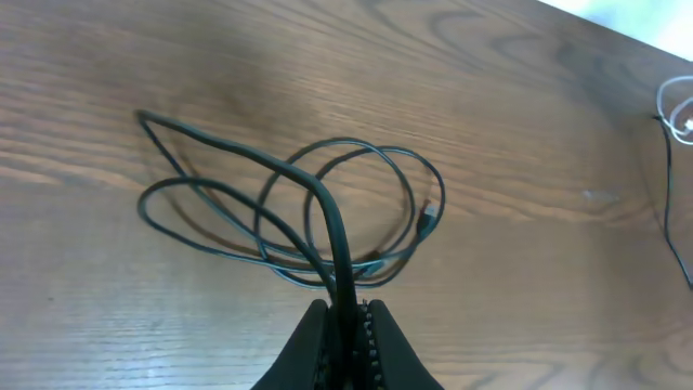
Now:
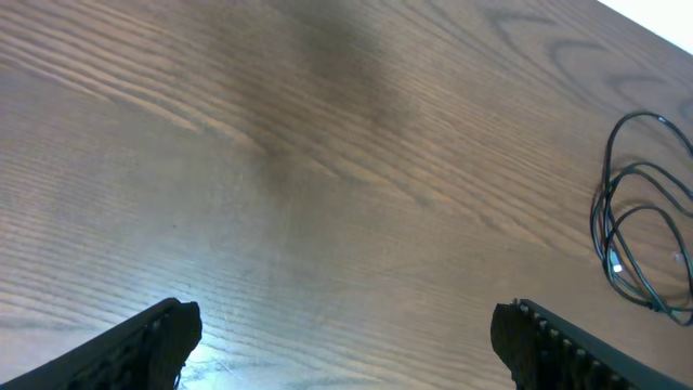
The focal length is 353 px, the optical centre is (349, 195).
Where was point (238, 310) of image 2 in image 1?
[154, 370]
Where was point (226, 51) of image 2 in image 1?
[74, 86]
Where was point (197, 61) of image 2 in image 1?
[38, 104]
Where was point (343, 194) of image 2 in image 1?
[248, 213]
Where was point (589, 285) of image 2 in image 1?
[518, 241]
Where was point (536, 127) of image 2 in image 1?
[434, 101]
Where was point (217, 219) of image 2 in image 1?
[104, 276]
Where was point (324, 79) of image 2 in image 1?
[199, 96]
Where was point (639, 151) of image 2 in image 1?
[534, 104]
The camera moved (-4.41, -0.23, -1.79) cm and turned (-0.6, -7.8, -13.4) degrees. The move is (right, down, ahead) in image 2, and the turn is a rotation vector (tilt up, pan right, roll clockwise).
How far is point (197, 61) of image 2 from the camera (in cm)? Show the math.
Same point in image 1: (38, 104)
Lens distortion: small
With the camera's turn undone = (38, 104) rotated by (0.6, 7.8, 13.4) degrees = (139, 51)
Shift in x = 139 − 197 = -58 px
Pixels from centre = 139 − 349 = -210 px
Depth = (focal length × move right − pixels from centre × move ahead) / shift = (353 × (-4.41) − (-210) × (-1.79)) / (-58) = (-1556.73 − 375.9) / (-58) = -1932.63 / (-58) = 33.3 cm
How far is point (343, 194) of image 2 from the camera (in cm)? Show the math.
Same point in image 1: (248, 213)
Lens distortion: small
With the camera's turn undone = (248, 213) rotated by (0.6, 7.8, 13.4) degrees = (297, 191)
Shift in x = 297 − 343 = -46 px
Pixels from centre = 297 − 349 = -52 px
Depth = (focal length × move right − pixels from centre × move ahead) / shift = (353 × (-4.41) − (-52) × (-1.79)) / (-46) = (-1556.73 − 93.08) / (-46) = -1649.81 / (-46) = 35.9 cm
